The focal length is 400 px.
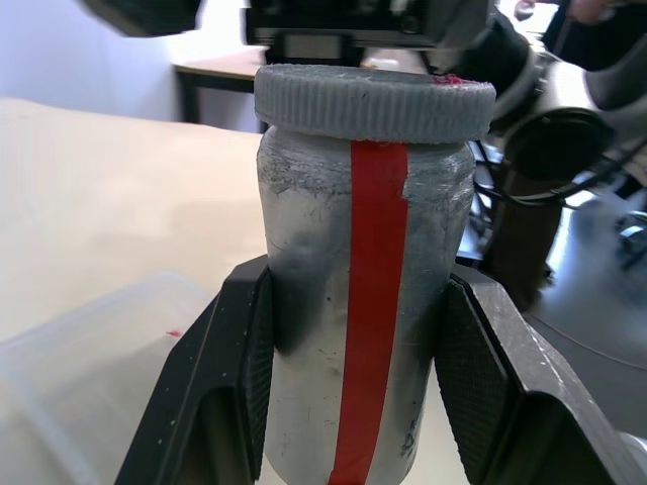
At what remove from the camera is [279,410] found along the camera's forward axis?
94mm

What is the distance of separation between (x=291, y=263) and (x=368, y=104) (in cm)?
3.2

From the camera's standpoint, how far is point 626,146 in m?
0.276

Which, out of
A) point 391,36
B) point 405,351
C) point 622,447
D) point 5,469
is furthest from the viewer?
point 5,469

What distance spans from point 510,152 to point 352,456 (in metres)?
0.269

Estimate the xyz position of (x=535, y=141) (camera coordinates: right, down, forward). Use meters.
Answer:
(0.149, -0.073, 0.281)

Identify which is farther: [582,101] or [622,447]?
[582,101]

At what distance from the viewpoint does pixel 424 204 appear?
0.223ft

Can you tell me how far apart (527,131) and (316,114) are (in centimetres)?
26.4

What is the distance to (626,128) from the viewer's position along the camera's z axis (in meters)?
0.268

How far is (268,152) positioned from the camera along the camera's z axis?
74 mm

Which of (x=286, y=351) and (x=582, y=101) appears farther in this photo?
(x=582, y=101)

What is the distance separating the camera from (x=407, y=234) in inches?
2.71

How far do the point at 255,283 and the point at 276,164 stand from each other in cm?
2.4

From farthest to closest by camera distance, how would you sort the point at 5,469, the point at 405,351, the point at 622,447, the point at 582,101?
the point at 582,101 → the point at 5,469 → the point at 405,351 → the point at 622,447

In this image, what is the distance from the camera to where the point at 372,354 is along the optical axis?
7.8 cm

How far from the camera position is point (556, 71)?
271mm

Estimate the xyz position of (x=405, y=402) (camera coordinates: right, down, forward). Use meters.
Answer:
(0.018, 0.035, 0.087)

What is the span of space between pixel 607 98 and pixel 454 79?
25.9 centimetres

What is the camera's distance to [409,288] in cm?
7.3

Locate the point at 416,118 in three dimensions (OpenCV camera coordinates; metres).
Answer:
(0.015, -0.020, 0.063)

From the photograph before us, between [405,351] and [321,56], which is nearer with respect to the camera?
[405,351]

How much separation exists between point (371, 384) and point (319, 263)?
1.12 inches
